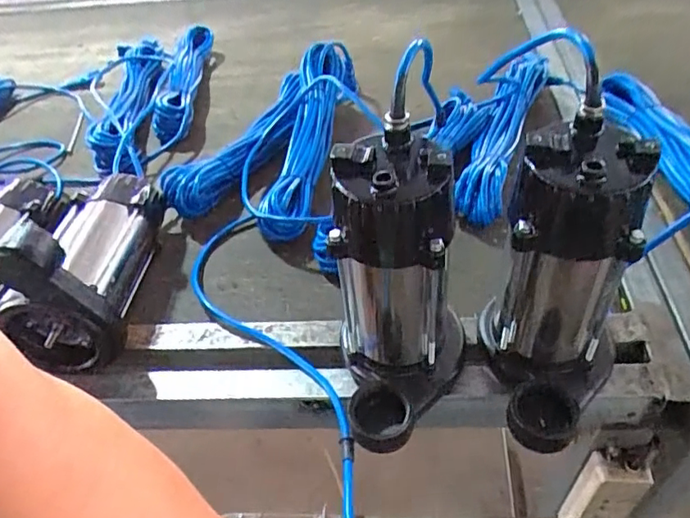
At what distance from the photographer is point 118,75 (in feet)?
3.382

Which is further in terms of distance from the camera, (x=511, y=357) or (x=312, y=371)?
(x=312, y=371)

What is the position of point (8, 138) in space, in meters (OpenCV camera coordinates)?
(-0.600, -0.214, 0.979)

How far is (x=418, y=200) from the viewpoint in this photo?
37.5 centimetres

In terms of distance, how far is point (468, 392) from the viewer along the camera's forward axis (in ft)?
1.697

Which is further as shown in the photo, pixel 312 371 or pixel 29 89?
pixel 29 89

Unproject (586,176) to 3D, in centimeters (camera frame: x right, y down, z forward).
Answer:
(16.0, -5.4, 36.4)

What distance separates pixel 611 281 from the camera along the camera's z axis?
419mm

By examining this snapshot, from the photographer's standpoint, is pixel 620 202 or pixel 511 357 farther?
pixel 511 357

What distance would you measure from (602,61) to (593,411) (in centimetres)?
51.6

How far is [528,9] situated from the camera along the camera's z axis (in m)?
1.278

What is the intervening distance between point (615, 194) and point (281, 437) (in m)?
1.154

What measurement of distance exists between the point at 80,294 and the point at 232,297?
0.590ft

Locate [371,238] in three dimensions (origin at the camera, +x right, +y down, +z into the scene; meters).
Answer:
(0.019, -0.015, 0.400)

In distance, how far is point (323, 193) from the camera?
0.756m

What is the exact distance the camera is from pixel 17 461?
0.227 meters

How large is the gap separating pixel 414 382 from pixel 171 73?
0.778m

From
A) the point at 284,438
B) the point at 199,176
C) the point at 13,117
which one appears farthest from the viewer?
the point at 284,438

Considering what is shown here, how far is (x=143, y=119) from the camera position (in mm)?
940

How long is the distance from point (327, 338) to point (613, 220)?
0.305 metres

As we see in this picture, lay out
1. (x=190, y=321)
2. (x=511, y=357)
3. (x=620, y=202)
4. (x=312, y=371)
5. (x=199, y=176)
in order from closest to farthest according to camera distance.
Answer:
(x=620, y=202), (x=511, y=357), (x=312, y=371), (x=190, y=321), (x=199, y=176)

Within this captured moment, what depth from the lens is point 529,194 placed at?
1.296 feet

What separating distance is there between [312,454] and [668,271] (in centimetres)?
100.5
